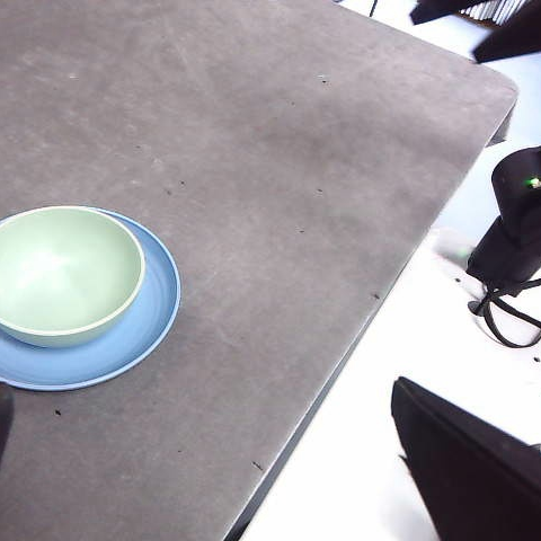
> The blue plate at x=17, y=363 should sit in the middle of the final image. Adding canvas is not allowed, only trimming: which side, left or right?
right
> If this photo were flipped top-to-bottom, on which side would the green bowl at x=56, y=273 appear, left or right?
left
